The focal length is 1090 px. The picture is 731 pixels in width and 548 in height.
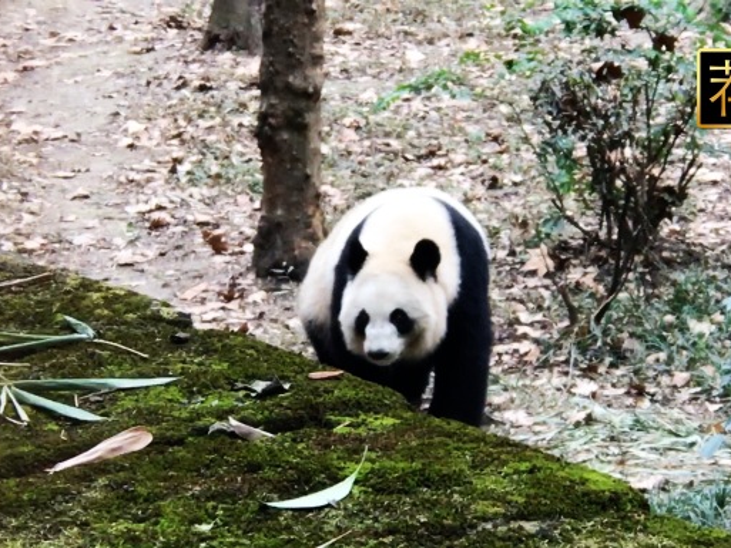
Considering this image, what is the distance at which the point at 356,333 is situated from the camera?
4.93 metres

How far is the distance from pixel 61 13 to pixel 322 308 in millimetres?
11563

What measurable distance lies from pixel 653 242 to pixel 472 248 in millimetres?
2334

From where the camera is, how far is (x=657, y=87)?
22.3 feet

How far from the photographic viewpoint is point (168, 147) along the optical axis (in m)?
10.4

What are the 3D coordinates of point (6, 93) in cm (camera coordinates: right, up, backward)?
(-414, 209, -1243)

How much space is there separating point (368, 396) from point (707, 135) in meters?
7.93

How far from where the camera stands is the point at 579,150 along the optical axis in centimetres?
841

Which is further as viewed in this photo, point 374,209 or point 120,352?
point 374,209

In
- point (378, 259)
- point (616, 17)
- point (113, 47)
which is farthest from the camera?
point (113, 47)

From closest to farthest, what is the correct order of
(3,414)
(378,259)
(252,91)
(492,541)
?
1. (492,541)
2. (3,414)
3. (378,259)
4. (252,91)

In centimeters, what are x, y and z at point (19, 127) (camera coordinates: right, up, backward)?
(-361, 153, -1125)

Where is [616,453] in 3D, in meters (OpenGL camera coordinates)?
(1.12, -0.81, -4.90)

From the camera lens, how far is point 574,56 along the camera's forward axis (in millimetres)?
11075

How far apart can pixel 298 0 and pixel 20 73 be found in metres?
7.11

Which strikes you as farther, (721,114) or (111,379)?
(721,114)

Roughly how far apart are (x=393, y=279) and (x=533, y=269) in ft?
8.87

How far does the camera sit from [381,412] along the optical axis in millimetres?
2105

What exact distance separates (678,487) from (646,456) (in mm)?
456

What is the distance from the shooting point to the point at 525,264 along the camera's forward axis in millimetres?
7437

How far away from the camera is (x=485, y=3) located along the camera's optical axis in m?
13.9

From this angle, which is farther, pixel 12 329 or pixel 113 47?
pixel 113 47

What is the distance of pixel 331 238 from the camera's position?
574 cm
